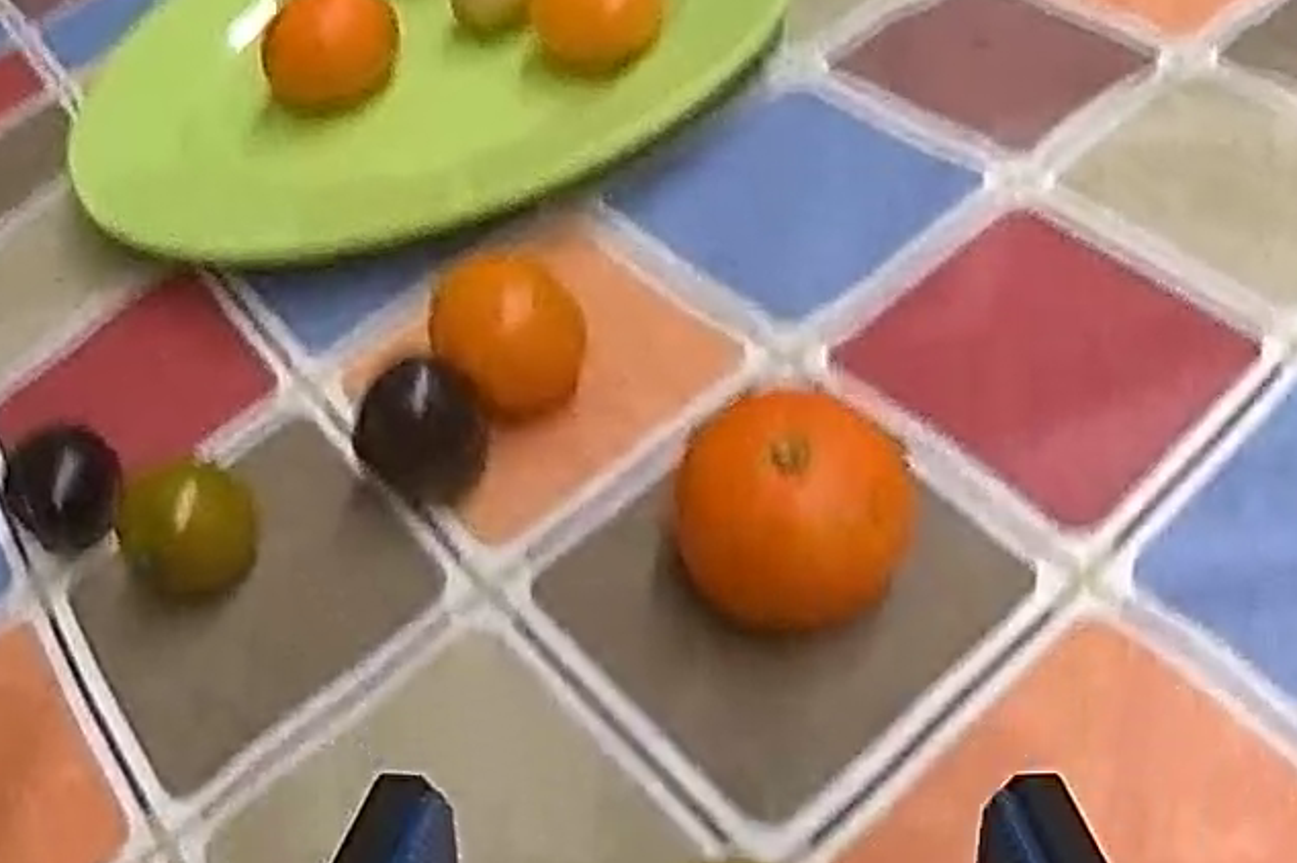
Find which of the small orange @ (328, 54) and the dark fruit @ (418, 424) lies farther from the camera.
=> The small orange.
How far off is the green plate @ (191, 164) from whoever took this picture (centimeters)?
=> 32.1 cm.
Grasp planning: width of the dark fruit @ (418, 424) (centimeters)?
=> 2.6 cm.
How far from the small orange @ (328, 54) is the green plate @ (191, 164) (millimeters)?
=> 49 mm.
